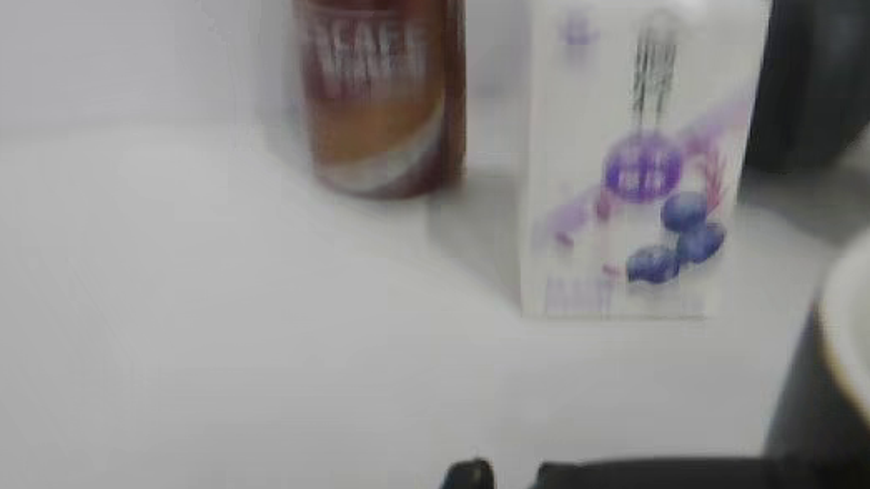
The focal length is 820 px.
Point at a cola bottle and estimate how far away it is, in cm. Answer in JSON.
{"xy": [378, 0], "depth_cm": 24.6}
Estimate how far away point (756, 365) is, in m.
0.213
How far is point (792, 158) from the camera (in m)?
0.276
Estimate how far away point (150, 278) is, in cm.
24.1
